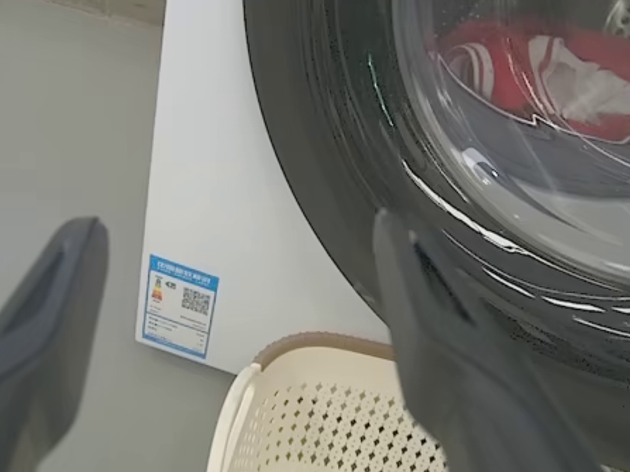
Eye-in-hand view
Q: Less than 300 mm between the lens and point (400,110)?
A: no
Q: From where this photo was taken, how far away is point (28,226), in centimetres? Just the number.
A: 73.2
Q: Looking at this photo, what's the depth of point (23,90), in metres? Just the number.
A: 0.924
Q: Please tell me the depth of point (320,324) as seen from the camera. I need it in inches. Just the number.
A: 22.7
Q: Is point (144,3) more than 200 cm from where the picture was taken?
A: no
